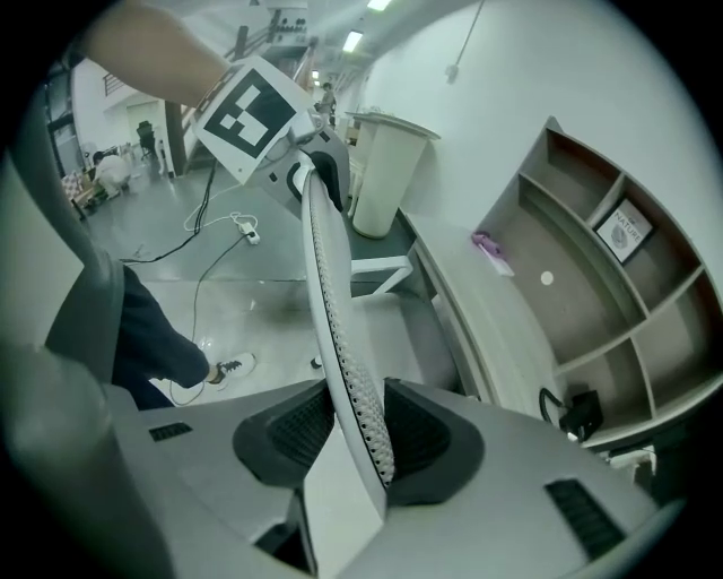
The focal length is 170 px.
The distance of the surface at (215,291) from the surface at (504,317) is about 1.273 m.
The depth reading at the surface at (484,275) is 0.512 m.
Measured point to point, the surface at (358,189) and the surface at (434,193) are 0.553 m apart.
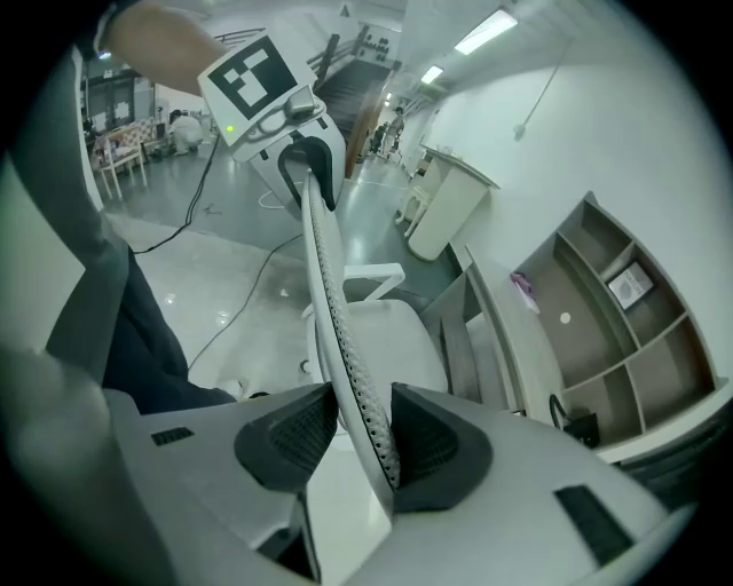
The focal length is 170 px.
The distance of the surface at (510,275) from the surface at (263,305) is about 1.442 m.
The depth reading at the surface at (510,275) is 0.779 m.
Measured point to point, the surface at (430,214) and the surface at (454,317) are 0.795 m apart.
